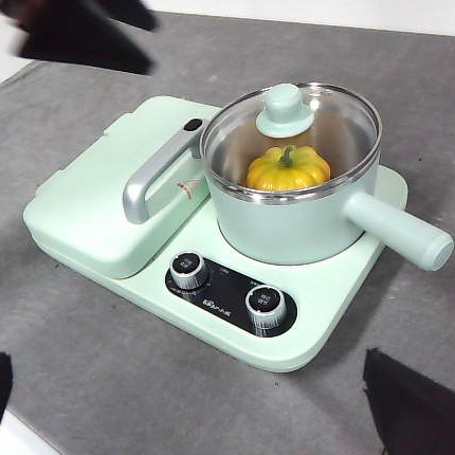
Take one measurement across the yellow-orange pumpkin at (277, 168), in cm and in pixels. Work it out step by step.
Real size ≈ 7.8 cm
Endpoints: (248, 168), (330, 168)
Apparent size = 330 - 248 = 82 px
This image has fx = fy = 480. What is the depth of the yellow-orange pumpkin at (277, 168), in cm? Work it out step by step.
Distance from the camera = focal length · real size / apparent size = 480 · 7.8 / 82 = 45.7 cm
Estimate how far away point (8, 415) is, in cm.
46.7
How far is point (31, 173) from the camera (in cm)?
73.3
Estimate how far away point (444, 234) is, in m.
0.348
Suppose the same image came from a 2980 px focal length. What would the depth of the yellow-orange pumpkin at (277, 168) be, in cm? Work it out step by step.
Distance from the camera = focal length · real size / apparent size = 2980 · 7.8 / 82 = 283.5 cm
